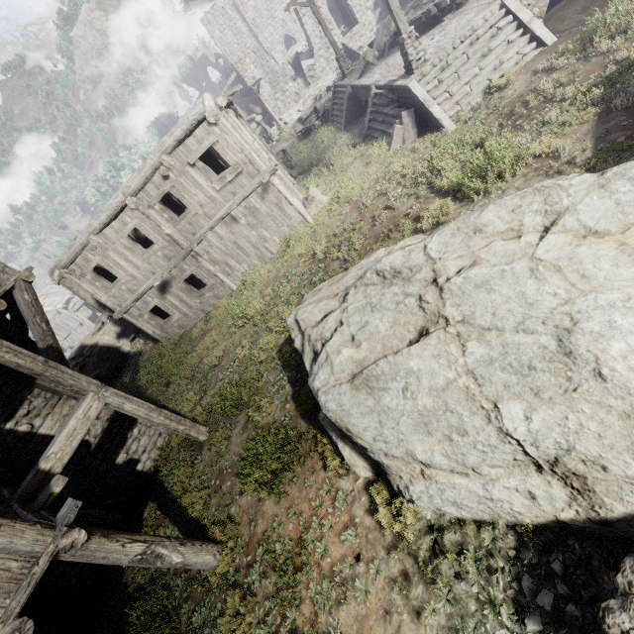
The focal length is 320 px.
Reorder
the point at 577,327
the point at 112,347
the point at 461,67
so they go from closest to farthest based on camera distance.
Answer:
1. the point at 577,327
2. the point at 461,67
3. the point at 112,347

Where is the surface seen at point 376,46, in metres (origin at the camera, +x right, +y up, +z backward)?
(3.33, 15.06, -17.62)

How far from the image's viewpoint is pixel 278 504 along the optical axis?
5.83m

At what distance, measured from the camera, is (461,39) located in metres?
10.9

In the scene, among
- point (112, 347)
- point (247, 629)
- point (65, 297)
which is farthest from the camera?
point (65, 297)

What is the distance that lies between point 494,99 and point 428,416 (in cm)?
1110

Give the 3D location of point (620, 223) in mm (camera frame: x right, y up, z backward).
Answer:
(3317, 1023, -3463)

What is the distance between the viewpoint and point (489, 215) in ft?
13.8

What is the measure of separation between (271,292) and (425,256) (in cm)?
763

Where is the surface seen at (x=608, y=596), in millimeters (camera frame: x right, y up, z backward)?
(2928, -2809, -3182)

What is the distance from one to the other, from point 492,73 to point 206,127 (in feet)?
32.7

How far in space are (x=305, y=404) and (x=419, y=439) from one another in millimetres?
3293

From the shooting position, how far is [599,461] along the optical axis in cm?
317

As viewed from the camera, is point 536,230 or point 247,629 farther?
point 247,629

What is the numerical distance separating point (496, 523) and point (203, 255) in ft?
42.8

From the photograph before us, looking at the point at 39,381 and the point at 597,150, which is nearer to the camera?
the point at 597,150

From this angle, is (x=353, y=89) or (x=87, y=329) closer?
(x=353, y=89)

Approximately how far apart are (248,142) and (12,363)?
1087cm

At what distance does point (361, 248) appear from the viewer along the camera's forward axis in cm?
995

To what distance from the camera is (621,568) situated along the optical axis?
2820 millimetres

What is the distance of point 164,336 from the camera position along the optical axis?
1555 centimetres

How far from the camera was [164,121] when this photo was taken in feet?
252

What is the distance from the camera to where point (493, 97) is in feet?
33.9
